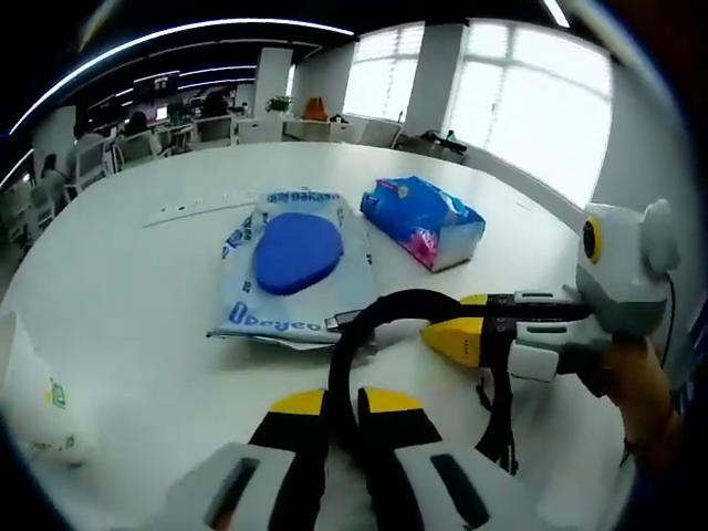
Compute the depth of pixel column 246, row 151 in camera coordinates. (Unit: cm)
Somewhere near 56.7cm.

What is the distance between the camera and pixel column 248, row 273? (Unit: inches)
Its depth is about 6.4in.

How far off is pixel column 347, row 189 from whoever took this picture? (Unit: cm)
It's about 37.5cm away.

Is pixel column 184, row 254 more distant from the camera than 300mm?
No

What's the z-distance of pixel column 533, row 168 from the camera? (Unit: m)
The depth is 1.485m.

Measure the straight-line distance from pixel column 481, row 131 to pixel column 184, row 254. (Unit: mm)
Estimated: 2689mm.

